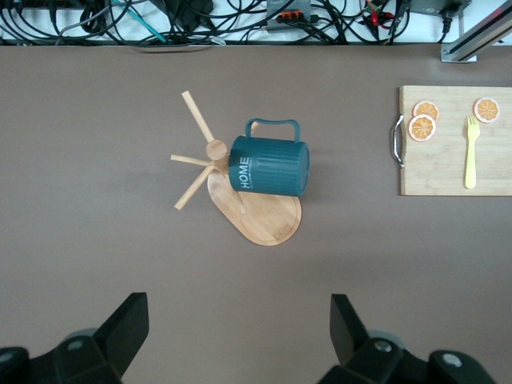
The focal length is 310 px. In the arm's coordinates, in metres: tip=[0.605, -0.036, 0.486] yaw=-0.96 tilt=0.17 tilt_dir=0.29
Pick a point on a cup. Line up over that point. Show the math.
Cup: pixel (269, 166)
Spot straight below the gripper: (242, 241)
Gap right in the picture ≈ 0.038 m
Gap up in the picture ≈ 0.116 m
Picture right, in the arm's axes = (cos(yaw), sin(yaw)) = (cos(-0.96), sin(-0.96)) = (0.574, -0.819)
Picture up, in the arm's axes = (-sin(yaw), cos(yaw)) = (0.819, 0.574)
Move = gap right · picture right + gap up · picture up = 0.038 · (0.574, -0.819) + 0.116 · (0.819, 0.574) = (0.117, 0.035) m
Goal = tip + move = (0.605, -0.036) + (0.117, 0.035) = (0.722, -0.001) m
Distance to move = √(0.117² + 0.035²) = 0.122 m
Already lined up (within 0.02 m)? 0.122 ≥ 0.02, so no
